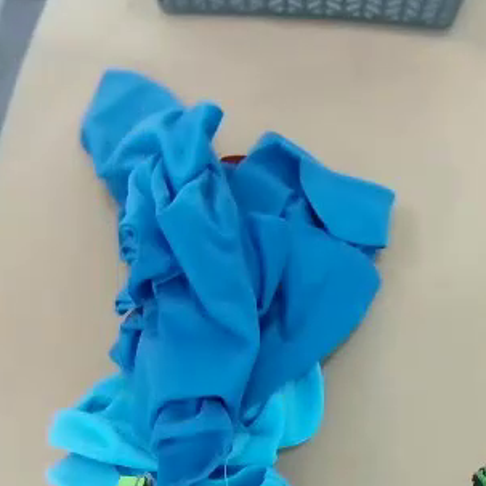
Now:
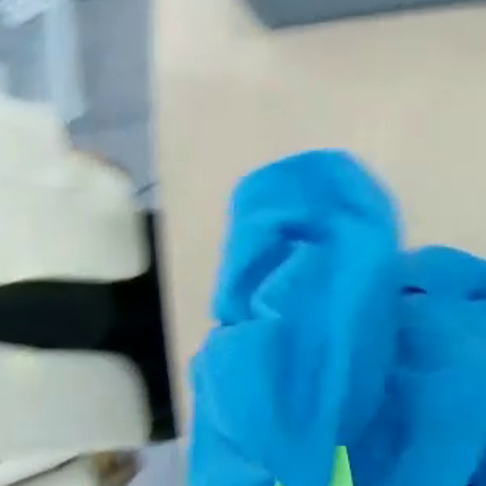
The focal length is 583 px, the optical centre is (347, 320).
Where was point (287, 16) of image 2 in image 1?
[193, 1]
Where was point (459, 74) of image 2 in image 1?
[368, 99]
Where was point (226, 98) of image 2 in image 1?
[99, 78]
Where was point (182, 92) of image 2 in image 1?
[53, 62]
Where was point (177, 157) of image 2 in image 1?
[26, 133]
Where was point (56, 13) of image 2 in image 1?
out of view
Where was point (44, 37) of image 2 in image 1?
out of view
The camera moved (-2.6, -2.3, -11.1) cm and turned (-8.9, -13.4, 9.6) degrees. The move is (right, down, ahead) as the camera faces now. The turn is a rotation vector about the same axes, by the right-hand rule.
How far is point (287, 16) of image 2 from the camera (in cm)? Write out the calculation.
Match in image 1: (193, 1)
Lens distortion: too large to triangulate
Depth ≈ 53.8 cm
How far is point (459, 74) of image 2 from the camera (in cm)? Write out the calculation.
Match in image 1: (368, 99)
Lens distortion: too large to triangulate
Depth ≈ 53.5 cm
